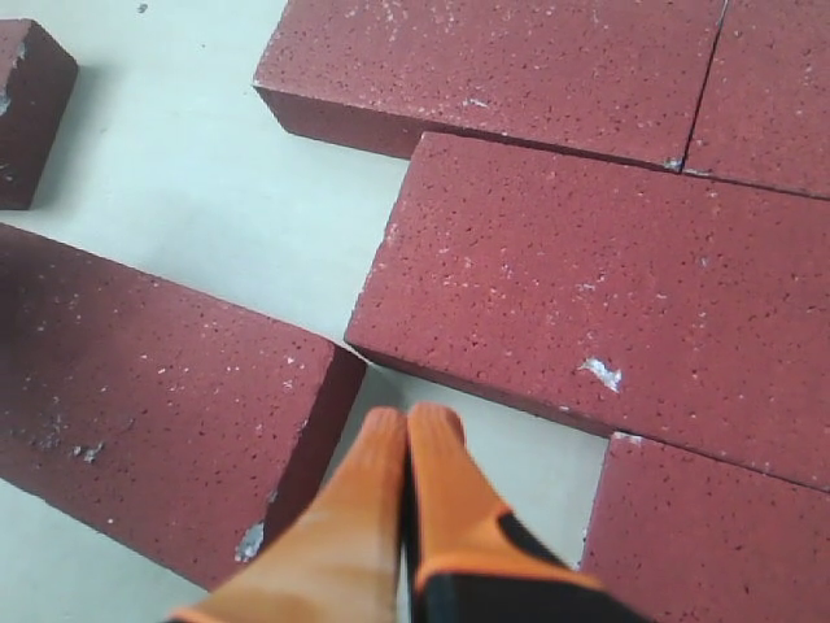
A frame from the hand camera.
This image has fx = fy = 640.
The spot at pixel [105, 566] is 0.0 centimeters above the table.
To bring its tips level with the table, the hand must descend 20.5 centimeters.
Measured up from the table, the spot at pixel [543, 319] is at 4.8 centimeters.
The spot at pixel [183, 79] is 0.0 centimeters above the table.
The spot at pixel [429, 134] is 4.8 centimeters above the table.
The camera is 32.6 centimeters above the table.
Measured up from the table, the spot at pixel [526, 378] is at 4.8 centimeters.
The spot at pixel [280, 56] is 5.1 centimeters above the table.
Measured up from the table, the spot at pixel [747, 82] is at 5.1 centimeters.
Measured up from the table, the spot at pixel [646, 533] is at 5.0 centimeters.
